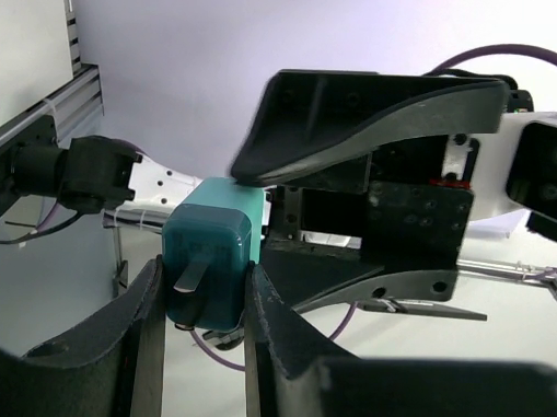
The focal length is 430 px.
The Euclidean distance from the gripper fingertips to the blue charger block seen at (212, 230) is 0.027 m.
